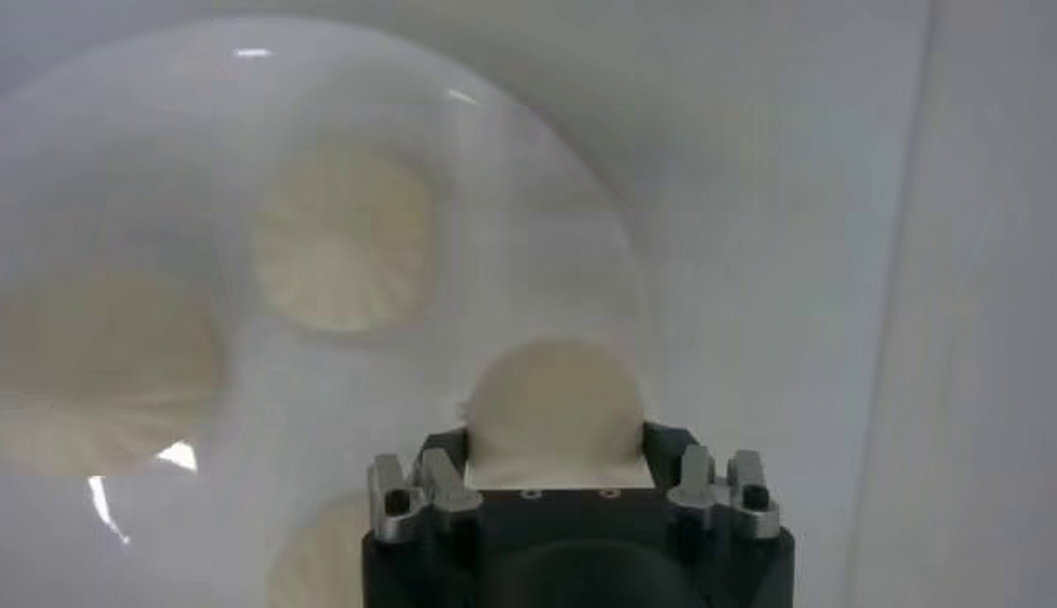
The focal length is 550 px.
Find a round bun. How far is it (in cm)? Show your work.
Location: (108, 344)
Endpoints: (109, 273), (109, 473)
Size in pixels = 473 − 273 = 200 px
Physical size ≈ 8.3 cm
Distance from the camera = focal length × physical size ÷ size in pixels = 550 × 8.3 ÷ 200 = 22.8 cm
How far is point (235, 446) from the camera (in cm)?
23.9
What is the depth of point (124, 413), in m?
0.22
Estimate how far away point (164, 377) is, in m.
0.23
